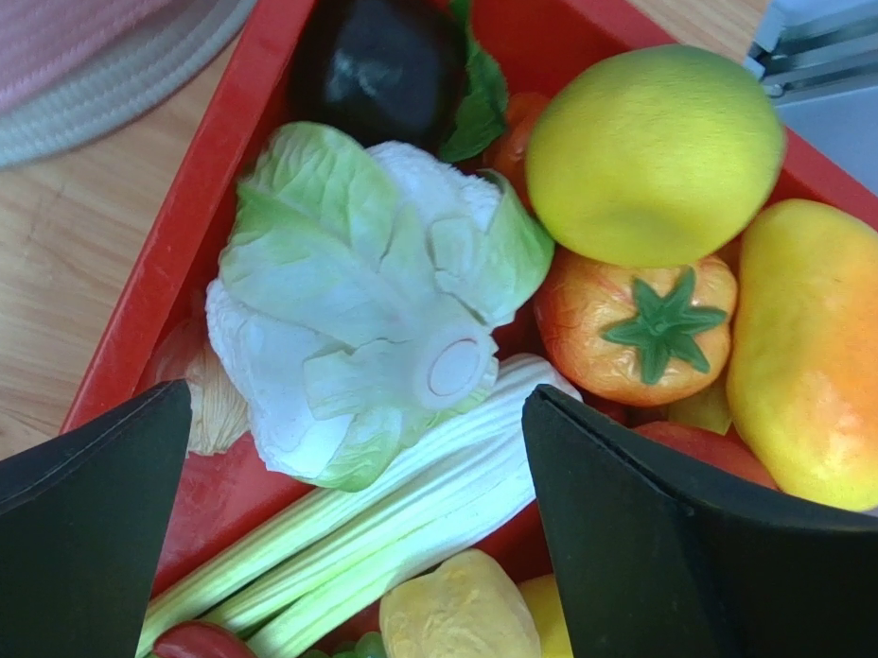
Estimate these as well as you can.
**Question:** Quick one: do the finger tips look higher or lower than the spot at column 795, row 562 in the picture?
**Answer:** higher

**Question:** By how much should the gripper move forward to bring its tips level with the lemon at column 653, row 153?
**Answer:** roughly 0.067 m

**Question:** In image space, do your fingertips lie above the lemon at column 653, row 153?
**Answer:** no

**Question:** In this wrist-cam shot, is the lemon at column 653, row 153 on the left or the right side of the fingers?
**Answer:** right

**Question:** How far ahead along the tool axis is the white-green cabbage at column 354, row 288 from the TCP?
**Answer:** roughly 0.037 m

